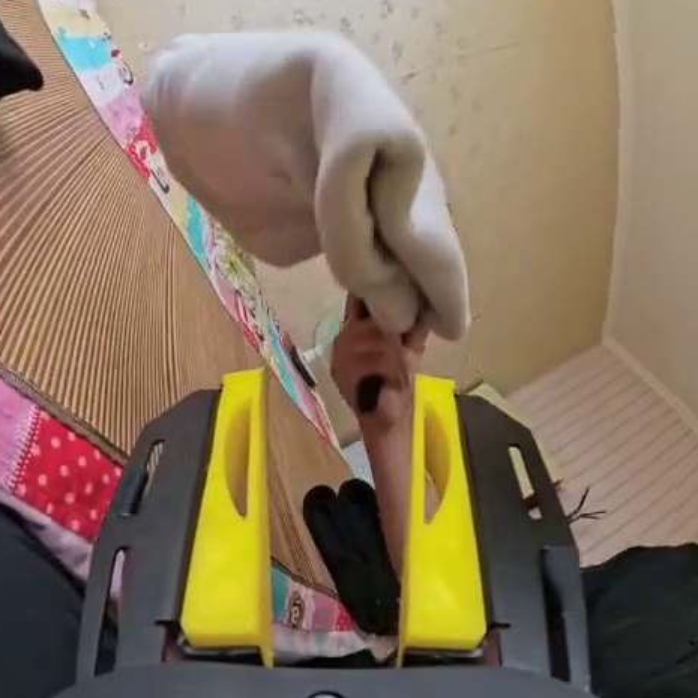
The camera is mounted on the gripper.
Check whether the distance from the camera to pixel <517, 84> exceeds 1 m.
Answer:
yes
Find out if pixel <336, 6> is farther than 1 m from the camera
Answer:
yes
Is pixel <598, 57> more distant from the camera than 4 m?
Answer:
no
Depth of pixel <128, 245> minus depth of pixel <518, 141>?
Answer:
approximately -1.70 m
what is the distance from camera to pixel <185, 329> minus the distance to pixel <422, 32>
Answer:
approximately -1.01 m
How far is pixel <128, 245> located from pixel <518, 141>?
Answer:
approximately 2.63 m
